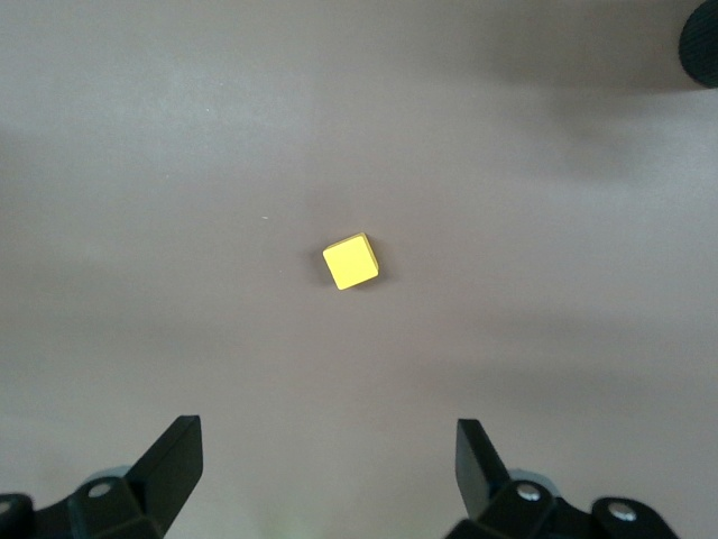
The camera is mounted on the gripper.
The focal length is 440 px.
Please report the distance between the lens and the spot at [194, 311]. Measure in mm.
566 mm
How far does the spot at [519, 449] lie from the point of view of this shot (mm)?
576 mm
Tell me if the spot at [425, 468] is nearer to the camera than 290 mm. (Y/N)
N
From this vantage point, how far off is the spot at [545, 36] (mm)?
482 mm
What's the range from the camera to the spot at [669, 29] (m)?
0.475 m
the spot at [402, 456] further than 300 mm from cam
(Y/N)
Y
